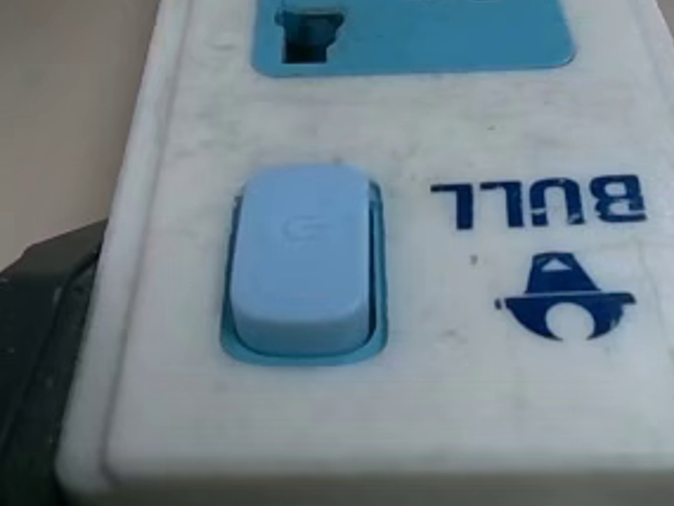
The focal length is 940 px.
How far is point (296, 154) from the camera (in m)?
0.08
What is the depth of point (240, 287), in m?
0.07
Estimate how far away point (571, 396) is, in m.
0.07
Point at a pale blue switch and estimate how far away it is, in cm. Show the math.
Position in the image: (303, 258)
Edge pixels: (232, 260), (372, 260)
Span in pixels = 372 - 232 = 140 px
Actual span ≈ 1.1 cm
Depth = focal length × actual span / span in pixels = 940 × 1.1 / 140 = 7.4 cm
